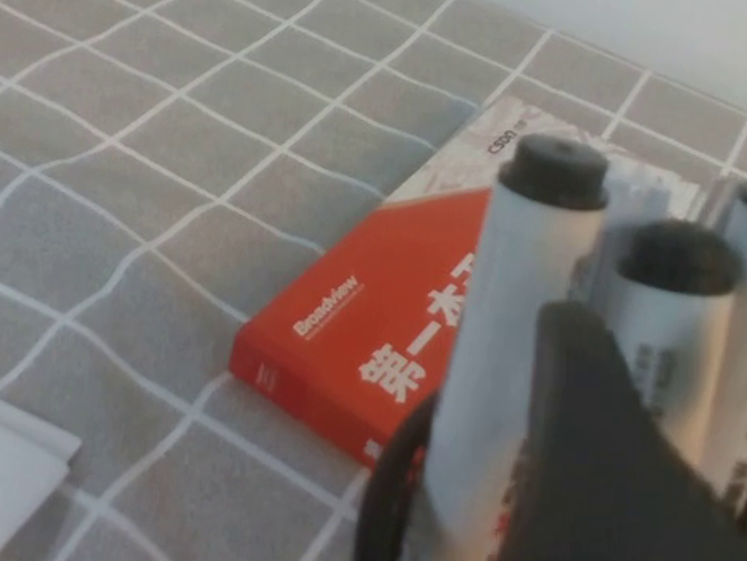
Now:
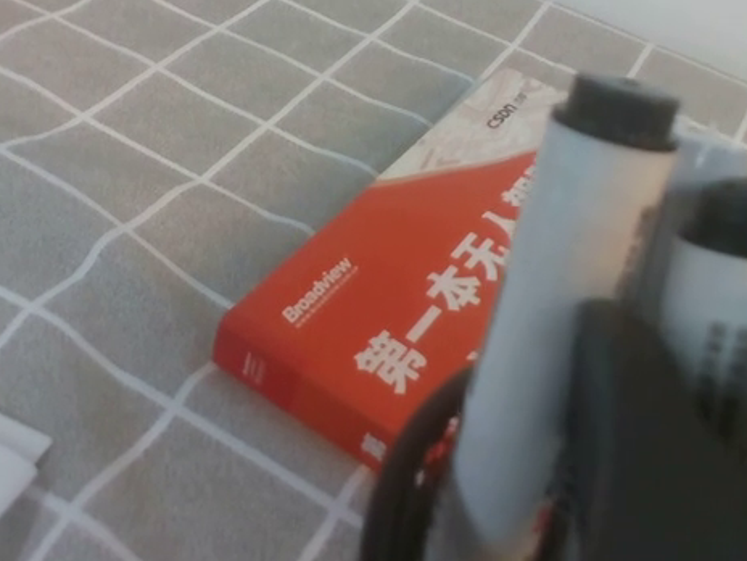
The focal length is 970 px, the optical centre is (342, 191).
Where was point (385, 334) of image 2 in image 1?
[388, 347]
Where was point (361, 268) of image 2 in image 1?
[367, 286]
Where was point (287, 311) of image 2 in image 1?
[297, 326]
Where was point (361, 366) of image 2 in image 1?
[365, 377]
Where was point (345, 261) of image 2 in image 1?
[352, 279]
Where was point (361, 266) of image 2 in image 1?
[367, 284]
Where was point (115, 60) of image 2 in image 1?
[140, 87]
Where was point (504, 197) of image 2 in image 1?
hidden
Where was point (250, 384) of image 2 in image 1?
[263, 392]
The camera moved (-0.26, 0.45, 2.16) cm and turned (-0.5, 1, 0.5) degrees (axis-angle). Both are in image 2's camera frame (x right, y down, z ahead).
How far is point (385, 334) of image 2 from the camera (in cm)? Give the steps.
Same point in image 1: (388, 347)
Lens distortion: small
With the camera's turn undone = (388, 347) rotated by (0.5, -1, -0.5) degrees = (372, 338)
Shift in x = 372 - 385 = -13 px
Pixels from centre = 372 - 342 = 30 px
Depth = (focal length * move right - pixels from centre * move ahead) / shift = (970 * (-0.26) - 30 * 2.16) / (-13) = (-252.2 - 64.8) / (-13) = -317 / (-13) = 24.4 cm
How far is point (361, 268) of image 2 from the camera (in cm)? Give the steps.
Same point in image 1: (367, 286)
Lens distortion: small
With the camera's turn undone = (367, 286) rotated by (0.5, -1, -0.5) degrees = (351, 277)
Shift in x = 351 - 361 = -10 px
Pixels from centre = 351 - 342 = 9 px
Depth = (focal length * move right - pixels from centre * move ahead) / shift = (970 * (-0.26) - 9 * 2.16) / (-10) = (-252.2 - 19.44) / (-10) = -271.64 / (-10) = 27.2 cm
